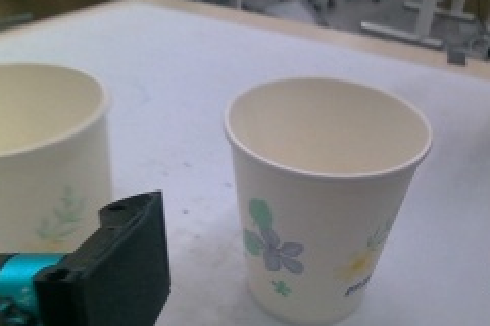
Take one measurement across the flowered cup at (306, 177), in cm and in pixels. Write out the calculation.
Physical size ≈ 9.5 cm
Endpoints: (253, 295), (350, 82)
Size in the image = √((350 - 253)² + (295 - 82)²) = 234 px
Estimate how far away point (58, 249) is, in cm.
15.6
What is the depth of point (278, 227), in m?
0.146
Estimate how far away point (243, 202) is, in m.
0.155
